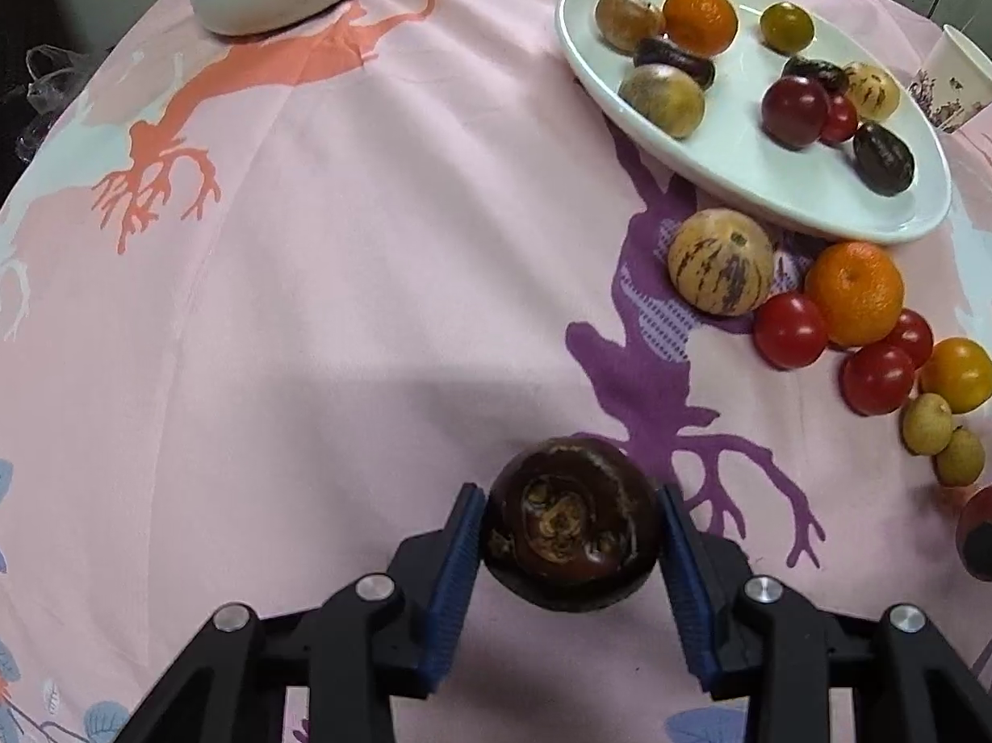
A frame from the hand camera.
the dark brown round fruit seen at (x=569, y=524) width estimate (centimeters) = 4
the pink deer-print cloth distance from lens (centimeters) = 17
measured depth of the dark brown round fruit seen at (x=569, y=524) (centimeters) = 10
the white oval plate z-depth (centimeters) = 22
